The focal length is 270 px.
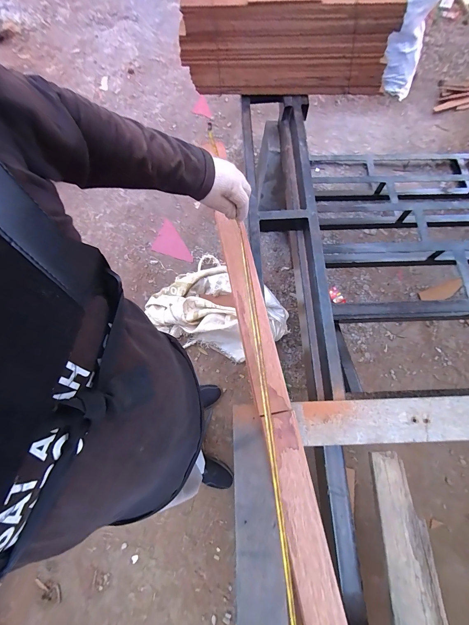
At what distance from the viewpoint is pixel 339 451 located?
2.008ft

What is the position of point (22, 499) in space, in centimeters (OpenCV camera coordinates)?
(-13.8, 12.3, 17.5)

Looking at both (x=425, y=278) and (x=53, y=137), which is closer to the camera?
(x=53, y=137)

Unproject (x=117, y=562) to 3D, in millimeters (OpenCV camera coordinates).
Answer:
(-476, 1019, 1068)

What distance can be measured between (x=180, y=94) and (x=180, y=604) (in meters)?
2.807

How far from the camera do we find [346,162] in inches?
70.99

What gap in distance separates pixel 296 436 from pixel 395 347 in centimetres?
114.6

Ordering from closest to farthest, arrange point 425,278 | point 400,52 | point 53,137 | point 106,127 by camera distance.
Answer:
point 53,137 < point 106,127 < point 425,278 < point 400,52

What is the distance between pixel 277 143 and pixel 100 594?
190.5 cm

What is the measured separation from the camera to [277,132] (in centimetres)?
109.9

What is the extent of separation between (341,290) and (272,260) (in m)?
0.408

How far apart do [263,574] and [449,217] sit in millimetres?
1774

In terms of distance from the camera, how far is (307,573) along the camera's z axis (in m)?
0.426

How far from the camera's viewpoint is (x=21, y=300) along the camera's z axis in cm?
16.4

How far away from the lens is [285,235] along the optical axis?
150.8cm

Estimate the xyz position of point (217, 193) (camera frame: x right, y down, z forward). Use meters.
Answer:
(-0.032, -0.223, 0.535)

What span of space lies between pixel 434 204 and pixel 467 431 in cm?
125.9

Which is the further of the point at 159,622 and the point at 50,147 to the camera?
the point at 159,622

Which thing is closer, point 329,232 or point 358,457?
point 358,457

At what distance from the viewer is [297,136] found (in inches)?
35.47

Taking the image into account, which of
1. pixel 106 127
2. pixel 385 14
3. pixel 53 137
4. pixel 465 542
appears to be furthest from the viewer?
pixel 465 542

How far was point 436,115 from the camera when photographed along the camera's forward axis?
2.111 m

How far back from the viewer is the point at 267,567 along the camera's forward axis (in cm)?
47.9
